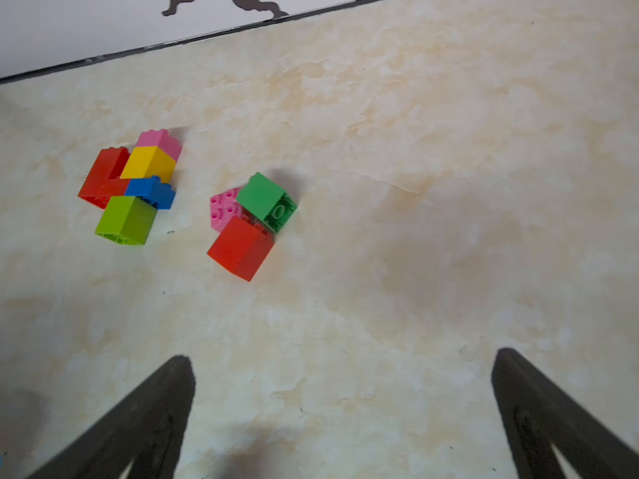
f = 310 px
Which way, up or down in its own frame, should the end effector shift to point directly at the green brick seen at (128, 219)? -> down
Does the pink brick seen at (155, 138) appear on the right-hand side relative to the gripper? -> no
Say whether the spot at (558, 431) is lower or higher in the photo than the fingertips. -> lower
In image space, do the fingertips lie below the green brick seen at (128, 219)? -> yes
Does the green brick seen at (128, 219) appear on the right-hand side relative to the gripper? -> no
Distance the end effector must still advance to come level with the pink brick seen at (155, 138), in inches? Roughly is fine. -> 11 in
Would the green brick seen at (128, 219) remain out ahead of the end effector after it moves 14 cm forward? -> yes
